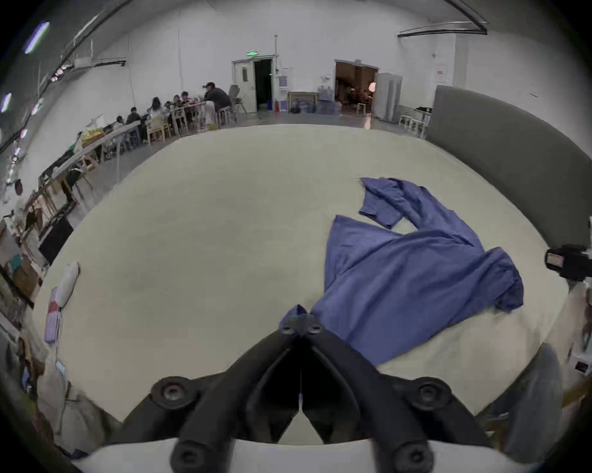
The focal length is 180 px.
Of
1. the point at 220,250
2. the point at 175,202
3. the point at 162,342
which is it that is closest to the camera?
the point at 162,342

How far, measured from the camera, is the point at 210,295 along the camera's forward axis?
0.969 ft

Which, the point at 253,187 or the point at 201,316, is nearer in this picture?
the point at 201,316

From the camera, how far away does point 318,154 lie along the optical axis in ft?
2.557

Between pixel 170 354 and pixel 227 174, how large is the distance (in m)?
0.603

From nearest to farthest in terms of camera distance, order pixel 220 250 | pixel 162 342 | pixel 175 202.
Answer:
pixel 162 342 < pixel 220 250 < pixel 175 202

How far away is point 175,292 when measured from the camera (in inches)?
11.51

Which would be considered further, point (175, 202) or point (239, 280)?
point (175, 202)

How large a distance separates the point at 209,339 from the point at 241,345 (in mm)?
54

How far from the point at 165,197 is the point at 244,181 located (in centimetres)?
30.0

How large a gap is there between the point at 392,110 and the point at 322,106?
7.546 feet

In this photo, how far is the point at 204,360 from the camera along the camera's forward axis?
21.4 centimetres

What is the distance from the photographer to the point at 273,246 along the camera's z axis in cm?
38.0

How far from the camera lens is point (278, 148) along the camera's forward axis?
0.841 meters

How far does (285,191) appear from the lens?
537mm

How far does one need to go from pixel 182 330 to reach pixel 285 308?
0.180m

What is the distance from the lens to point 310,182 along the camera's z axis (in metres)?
0.582

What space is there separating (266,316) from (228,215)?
29.0cm

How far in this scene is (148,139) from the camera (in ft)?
12.668

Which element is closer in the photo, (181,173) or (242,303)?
(242,303)

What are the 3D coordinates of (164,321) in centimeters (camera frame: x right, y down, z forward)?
(-23.2, 14.9, 24.8)

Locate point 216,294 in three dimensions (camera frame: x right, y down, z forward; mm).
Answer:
(-140, 103, 297)

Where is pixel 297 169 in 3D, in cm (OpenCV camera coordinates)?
(0.4, -25.2, 65.8)
